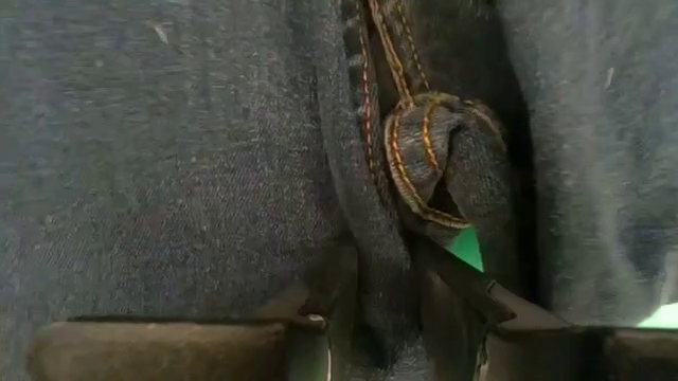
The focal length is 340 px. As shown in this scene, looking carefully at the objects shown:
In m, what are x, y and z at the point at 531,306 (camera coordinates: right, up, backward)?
(0.035, -0.021, -0.063)

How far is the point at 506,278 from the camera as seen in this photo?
0.100 metres

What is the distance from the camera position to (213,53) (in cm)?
10.1

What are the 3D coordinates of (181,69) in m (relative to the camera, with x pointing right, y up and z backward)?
(-0.048, 0.037, -0.101)

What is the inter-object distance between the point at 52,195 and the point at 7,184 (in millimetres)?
13

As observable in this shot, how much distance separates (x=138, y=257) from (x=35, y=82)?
0.061 meters

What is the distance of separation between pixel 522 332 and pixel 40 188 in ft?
0.438

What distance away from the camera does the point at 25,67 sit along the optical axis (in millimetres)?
101

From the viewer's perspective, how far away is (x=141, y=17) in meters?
0.100

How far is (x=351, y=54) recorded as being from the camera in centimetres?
9.6

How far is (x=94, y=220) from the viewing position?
106 mm

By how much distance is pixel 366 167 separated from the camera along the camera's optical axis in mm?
96

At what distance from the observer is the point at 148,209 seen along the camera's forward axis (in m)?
0.105

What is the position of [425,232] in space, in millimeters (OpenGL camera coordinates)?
(24, -11, -101)

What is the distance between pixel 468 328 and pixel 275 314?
1.40 inches

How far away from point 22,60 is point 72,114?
0.021m

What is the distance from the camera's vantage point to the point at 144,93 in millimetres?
102

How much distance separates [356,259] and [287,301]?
30 mm
